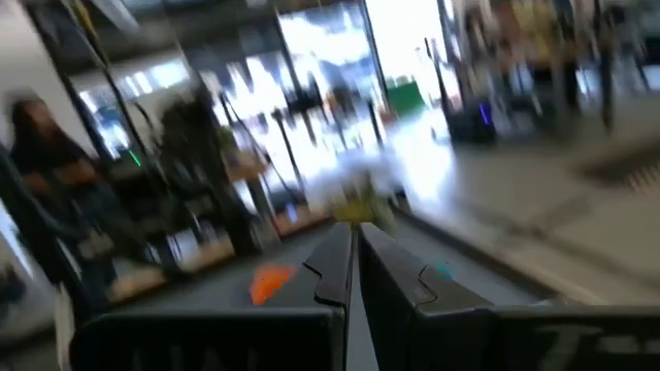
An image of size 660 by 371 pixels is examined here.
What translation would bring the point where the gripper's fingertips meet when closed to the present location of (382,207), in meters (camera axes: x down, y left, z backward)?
(0.027, -0.103, -0.608)

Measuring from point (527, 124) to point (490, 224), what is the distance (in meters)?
2.046

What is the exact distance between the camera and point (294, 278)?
69 mm

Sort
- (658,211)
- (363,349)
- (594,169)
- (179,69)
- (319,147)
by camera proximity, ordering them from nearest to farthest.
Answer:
(363,349), (658,211), (594,169), (179,69), (319,147)

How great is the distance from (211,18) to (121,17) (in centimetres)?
84.8

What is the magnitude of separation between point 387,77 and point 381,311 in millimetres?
4120

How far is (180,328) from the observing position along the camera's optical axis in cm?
3.4

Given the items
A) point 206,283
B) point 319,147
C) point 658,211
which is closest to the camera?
point 206,283

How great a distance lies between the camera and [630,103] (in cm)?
332.9

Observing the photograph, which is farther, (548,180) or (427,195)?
(427,195)

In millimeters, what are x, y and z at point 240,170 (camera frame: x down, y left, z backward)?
(-88, 487, -1856)

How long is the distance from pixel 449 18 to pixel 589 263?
8.900ft

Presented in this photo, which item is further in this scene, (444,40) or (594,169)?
(444,40)

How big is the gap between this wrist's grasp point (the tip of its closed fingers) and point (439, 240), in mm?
572

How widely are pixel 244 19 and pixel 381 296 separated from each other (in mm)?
4119

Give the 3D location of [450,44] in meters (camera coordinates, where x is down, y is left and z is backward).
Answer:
(-1.454, -1.244, -3.422)

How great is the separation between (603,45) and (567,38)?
12.44 inches

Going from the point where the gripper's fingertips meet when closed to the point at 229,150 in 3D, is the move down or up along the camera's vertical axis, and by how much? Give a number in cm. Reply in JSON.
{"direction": "up", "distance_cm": 25.6}

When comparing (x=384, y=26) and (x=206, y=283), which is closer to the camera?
(x=206, y=283)

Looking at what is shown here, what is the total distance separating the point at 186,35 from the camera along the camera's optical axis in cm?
350.0

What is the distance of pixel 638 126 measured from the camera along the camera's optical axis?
9.162 feet

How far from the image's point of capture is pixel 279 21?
3.693m

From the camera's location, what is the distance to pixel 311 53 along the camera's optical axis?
150.76 inches

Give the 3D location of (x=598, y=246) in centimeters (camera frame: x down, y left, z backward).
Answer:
(29.9, -133.6, -164.1)

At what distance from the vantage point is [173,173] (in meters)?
0.571

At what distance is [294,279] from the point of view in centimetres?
6.8

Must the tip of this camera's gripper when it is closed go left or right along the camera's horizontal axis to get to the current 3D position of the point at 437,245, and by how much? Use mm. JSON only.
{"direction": "right", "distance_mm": 193}
